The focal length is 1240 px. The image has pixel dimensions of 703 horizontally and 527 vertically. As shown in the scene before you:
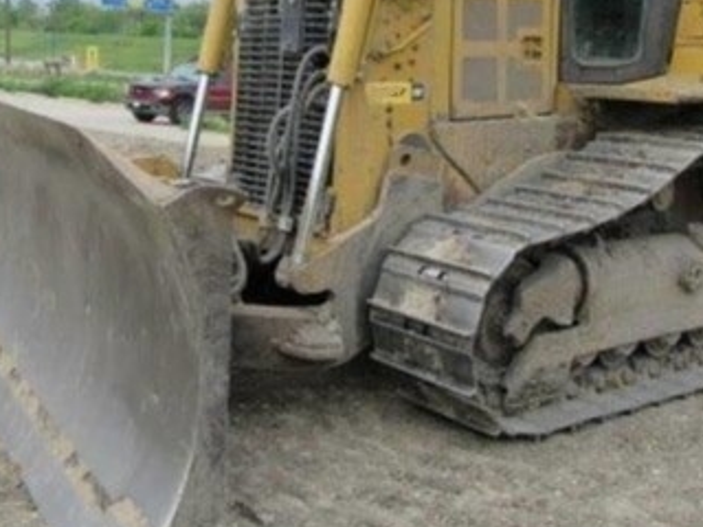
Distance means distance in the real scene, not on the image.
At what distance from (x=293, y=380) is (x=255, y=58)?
1527 millimetres

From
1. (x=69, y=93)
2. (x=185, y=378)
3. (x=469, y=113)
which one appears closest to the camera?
(x=185, y=378)

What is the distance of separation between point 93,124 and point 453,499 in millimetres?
17784

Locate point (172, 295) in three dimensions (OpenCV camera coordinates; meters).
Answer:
(-0.55, 0.10, 3.85)

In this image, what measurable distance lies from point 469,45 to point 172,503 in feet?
9.31

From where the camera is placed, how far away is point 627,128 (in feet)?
21.0

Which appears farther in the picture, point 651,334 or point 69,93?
point 69,93

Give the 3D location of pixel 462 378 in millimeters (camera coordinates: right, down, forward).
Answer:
(435, 449, 4897)

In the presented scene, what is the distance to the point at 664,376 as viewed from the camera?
19.1 ft

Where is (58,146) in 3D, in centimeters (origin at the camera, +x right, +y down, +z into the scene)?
(-108, -43, 455)

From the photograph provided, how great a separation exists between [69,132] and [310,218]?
1333 mm

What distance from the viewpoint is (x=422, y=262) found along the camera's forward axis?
509 cm

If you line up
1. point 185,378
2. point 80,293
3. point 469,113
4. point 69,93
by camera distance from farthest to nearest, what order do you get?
1. point 69,93
2. point 469,113
3. point 80,293
4. point 185,378

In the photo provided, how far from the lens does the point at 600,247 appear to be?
5.57m

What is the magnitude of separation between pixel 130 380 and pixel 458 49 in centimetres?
231

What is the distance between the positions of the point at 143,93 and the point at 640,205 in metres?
17.6

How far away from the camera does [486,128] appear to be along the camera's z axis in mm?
5779

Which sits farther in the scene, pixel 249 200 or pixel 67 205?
pixel 249 200

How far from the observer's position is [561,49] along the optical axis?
239 inches

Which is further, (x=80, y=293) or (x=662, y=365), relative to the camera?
(x=662, y=365)

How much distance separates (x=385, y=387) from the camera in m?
5.66

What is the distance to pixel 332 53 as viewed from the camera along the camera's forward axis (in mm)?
5252

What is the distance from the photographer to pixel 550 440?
5126mm
